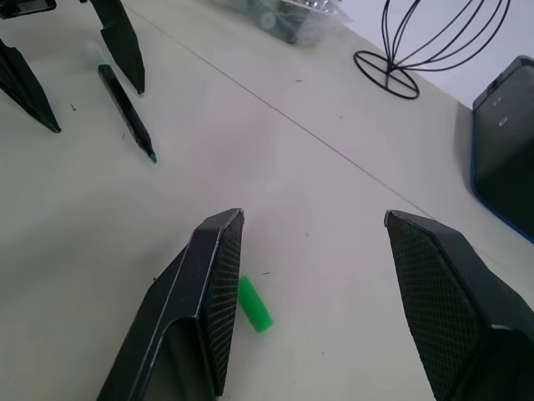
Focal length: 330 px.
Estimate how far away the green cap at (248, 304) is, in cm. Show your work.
True size: about 1.2 cm
Edge pixels: (242, 308), (261, 297)
Size in the image = sqrt((261 - 242)^2 + (308 - 297)^2) = 22 px
Depth = focal length * true size / size in the image = 330 * 1.2 / 22 = 18.0 cm
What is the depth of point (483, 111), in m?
0.538
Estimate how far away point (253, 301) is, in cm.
18.7
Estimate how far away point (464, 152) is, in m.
0.485
